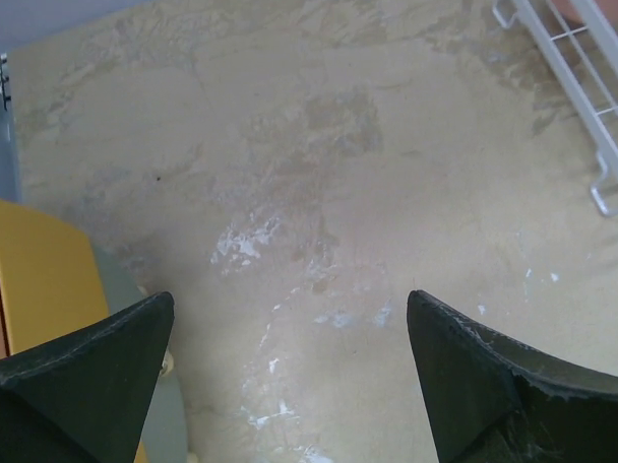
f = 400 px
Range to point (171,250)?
Around 397mm.
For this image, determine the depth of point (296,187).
Roughly 400mm.
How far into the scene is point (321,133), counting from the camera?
Maybe 414mm.
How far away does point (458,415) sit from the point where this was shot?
Depth: 97mm.
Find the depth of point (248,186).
Estimated at 406mm.
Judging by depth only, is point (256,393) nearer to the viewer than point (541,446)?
No
